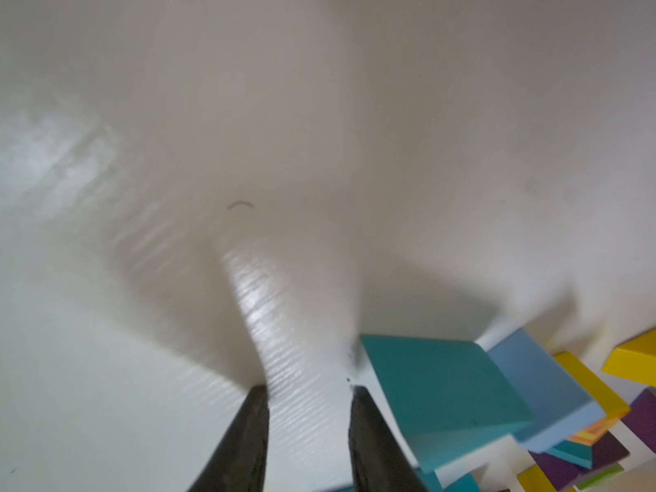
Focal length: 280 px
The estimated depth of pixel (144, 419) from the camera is 8.4 cm.
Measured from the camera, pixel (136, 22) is 3.8 cm away.
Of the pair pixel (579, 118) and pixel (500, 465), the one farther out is pixel (500, 465).
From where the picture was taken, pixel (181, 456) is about 10.1 cm away.
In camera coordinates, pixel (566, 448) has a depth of 19.2 cm.
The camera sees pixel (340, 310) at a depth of 8.3 cm.
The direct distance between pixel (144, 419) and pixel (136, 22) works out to 9.9 cm.
